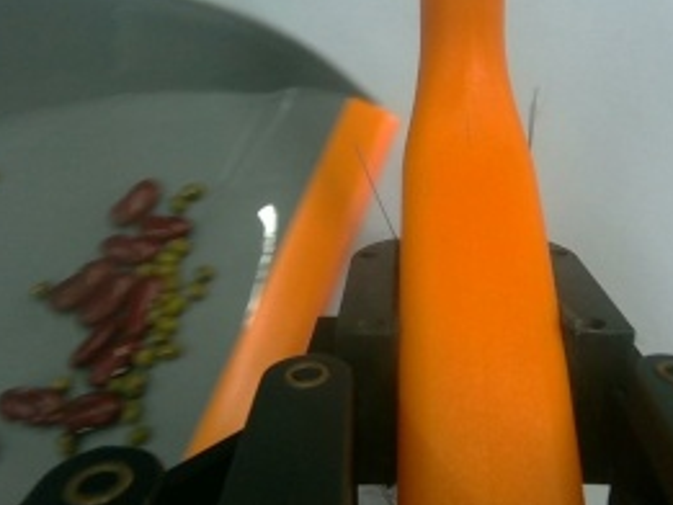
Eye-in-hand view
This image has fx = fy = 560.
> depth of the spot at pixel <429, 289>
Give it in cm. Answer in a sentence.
The spot at pixel <429, 289> sits 8.0 centimeters from the camera.
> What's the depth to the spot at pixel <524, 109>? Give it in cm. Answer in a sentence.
The picture puts the spot at pixel <524, 109> at a depth of 17.5 centimeters.
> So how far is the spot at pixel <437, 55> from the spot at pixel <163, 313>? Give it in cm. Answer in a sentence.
Between the spot at pixel <437, 55> and the spot at pixel <163, 313>, the distance is 9.7 centimeters.
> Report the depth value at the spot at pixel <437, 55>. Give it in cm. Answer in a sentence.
By my estimate, the spot at pixel <437, 55> is 9.8 centimeters from the camera.
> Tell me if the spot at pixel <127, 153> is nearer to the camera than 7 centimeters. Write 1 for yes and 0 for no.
0
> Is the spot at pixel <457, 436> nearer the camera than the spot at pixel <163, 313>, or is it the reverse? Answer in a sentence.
Weighing the spot at pixel <457, 436> against the spot at pixel <163, 313> for camera distance, the nearer is the spot at pixel <457, 436>.
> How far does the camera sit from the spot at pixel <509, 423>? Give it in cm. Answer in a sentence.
From where the picture was taken, the spot at pixel <509, 423> is about 6.8 centimeters away.
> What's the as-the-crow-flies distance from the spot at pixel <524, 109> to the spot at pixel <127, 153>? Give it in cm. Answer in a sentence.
From the spot at pixel <524, 109> to the spot at pixel <127, 153> it is 12.4 centimeters.
